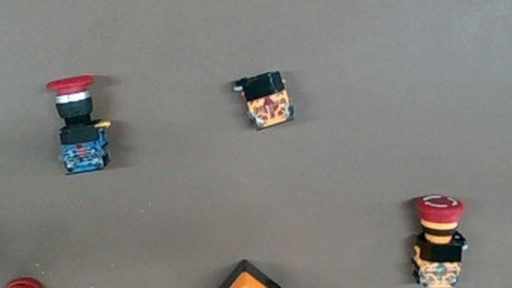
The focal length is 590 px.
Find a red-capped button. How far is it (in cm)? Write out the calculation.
Pixel: (435, 208)
Endpoints: (417, 208), (463, 208)
Span in pixels = 463 - 417 = 46 px
Real span ~ 3.6 cm
Depth = focal length * real span / span in pixels = 590 * 3.6 / 46 = 46.2 cm
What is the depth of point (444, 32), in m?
0.485
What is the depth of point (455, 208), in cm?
47.9
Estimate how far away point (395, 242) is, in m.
0.513
